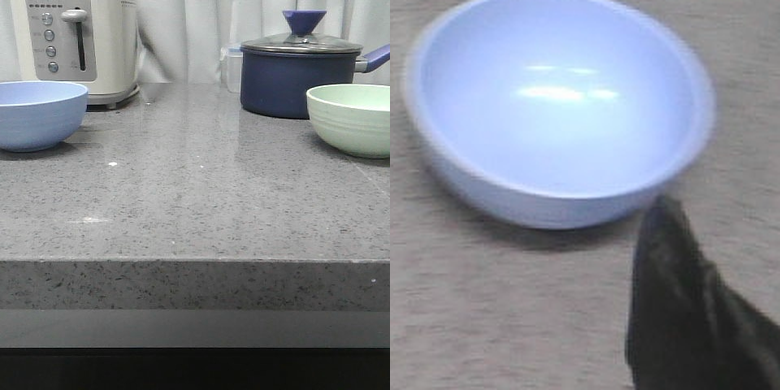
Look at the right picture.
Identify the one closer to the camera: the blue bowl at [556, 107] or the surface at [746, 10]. blue bowl at [556, 107]
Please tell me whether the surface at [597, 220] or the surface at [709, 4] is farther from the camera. surface at [709, 4]
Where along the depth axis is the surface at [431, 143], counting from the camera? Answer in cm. 32.2
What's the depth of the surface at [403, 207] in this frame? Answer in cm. 36.2
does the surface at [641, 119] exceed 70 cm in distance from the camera no
